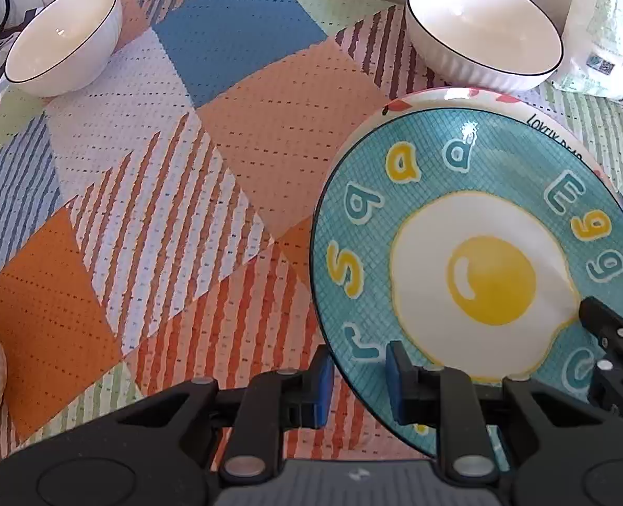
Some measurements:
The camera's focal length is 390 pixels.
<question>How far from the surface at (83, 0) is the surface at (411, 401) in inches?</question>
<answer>15.9 inches</answer>
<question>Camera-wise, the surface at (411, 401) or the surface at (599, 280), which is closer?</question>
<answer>the surface at (411, 401)</answer>
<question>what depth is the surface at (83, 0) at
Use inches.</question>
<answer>10.3 inches</answer>
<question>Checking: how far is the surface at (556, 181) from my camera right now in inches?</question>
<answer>7.6 inches</answer>
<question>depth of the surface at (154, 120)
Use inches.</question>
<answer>10.6 inches</answer>
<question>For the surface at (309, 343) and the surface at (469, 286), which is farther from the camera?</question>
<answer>the surface at (309, 343)</answer>
